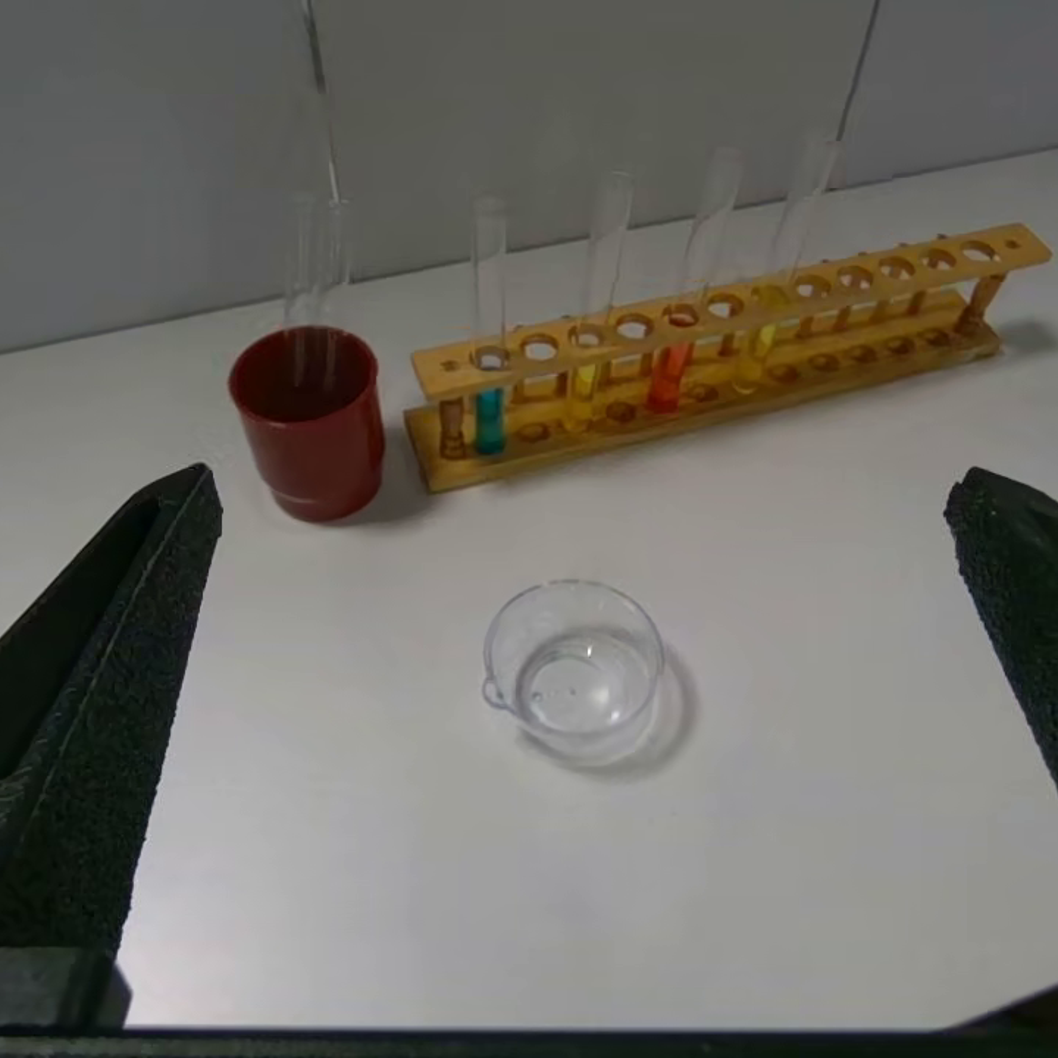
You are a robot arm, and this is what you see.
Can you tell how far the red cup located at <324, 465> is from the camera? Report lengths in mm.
522 mm

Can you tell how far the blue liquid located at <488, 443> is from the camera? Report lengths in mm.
575 mm

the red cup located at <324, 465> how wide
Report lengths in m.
0.074 m

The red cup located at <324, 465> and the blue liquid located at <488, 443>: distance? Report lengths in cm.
10.5 cm

